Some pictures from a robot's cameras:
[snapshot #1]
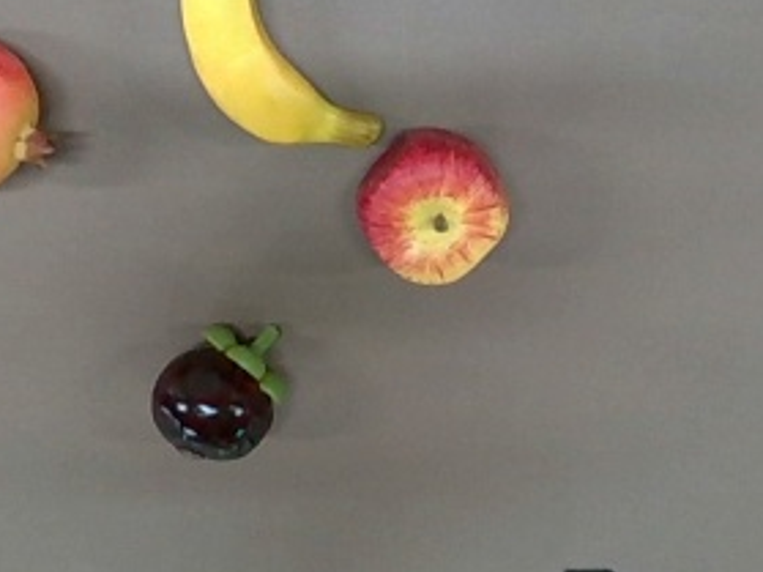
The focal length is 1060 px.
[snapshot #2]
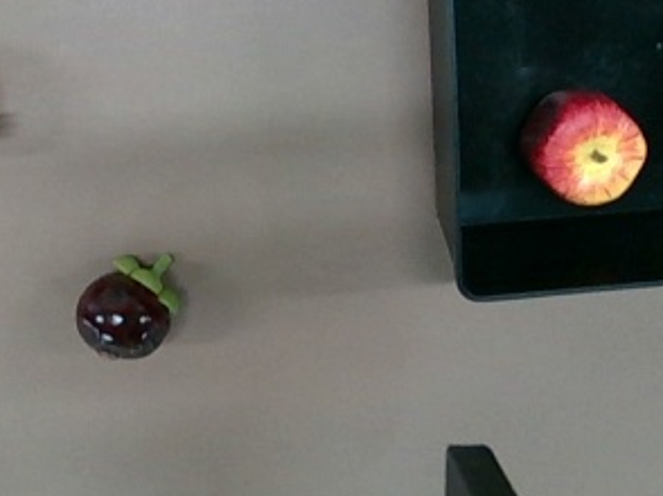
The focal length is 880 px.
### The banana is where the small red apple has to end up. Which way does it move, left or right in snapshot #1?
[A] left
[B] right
A

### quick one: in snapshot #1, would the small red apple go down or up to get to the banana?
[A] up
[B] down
A

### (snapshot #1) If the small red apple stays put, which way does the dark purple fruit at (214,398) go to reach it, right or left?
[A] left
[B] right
B

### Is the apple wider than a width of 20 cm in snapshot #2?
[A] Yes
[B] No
B

